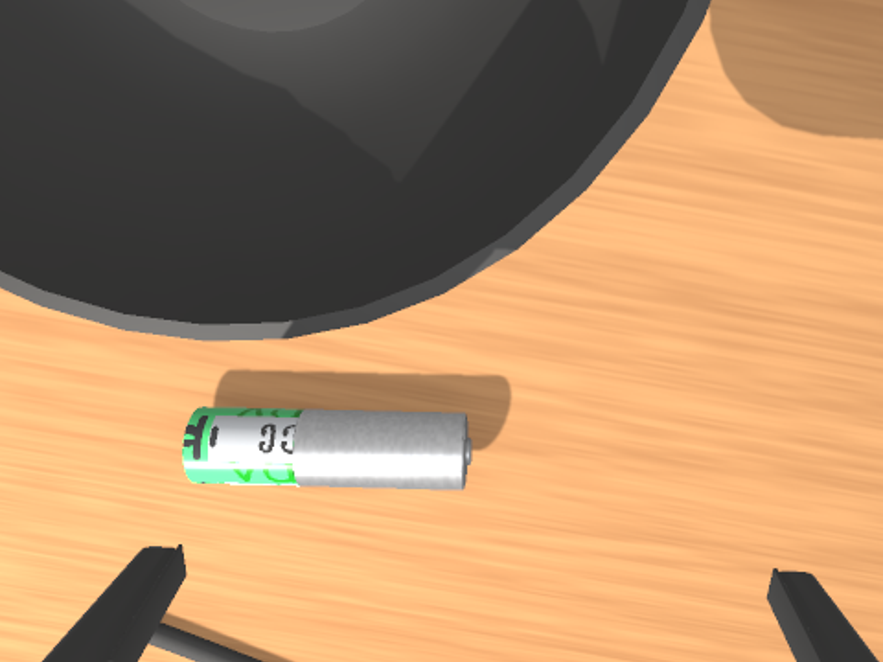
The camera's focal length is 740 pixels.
TCP aim correction toward the battery: left: 3.5 centimeters, up: 0.2 centimeters
jaw tip to point (x=357, y=467) distance: 4.6 centimeters
the battery ahead of fingertips along the gripper's axis: 3.8 centimeters
required lateral move for point (x=412, y=523): left
point (x=412, y=523) along-axis offset from fingertips: 5.5 centimeters
